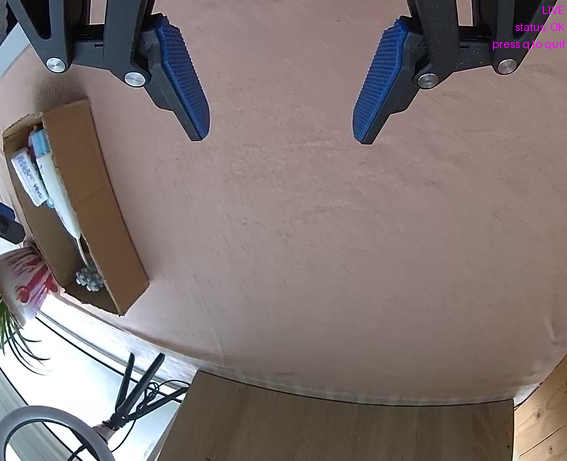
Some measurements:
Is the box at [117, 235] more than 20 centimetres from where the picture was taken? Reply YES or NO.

YES

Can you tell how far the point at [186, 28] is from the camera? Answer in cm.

17.8

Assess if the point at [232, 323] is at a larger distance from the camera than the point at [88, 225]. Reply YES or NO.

YES

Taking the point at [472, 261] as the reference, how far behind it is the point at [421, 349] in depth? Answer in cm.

7.1

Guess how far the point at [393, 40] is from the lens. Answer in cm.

6.2

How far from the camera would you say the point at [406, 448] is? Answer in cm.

30.2

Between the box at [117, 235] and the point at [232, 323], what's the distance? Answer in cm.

17.6

